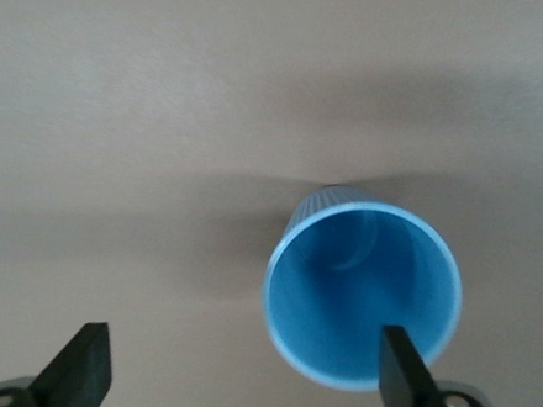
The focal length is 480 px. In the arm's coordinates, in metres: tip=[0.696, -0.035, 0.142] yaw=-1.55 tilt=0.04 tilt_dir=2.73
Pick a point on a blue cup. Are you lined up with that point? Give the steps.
Blue cup: pixel (363, 299)
Going straight down, the gripper lands at: (261, 246)
Offset right in the image ≈ 0.057 m
Offset up in the image ≈ -0.017 m
Image right, in the arm's axes = (cos(yaw), sin(yaw)) = (cos(-1.55), sin(-1.55)) = (0.021, -1.000)
Image up, in the arm's axes = (-sin(yaw), cos(yaw)) = (1.000, 0.021)
Move = offset right · image right + offset up · image up = 0.057 · (0.021, -1.000) + (-0.017) · (1.000, 0.021) = (-0.016, -0.057) m
Target = tip + move = (0.696, -0.035) + (-0.016, -0.057) = (0.680, -0.092) m
Length of the move = √((-0.016)² + (-0.057)²) = 0.059 m
Lined up (within 0.02 m)? 0.059 ≥ 0.02, so no
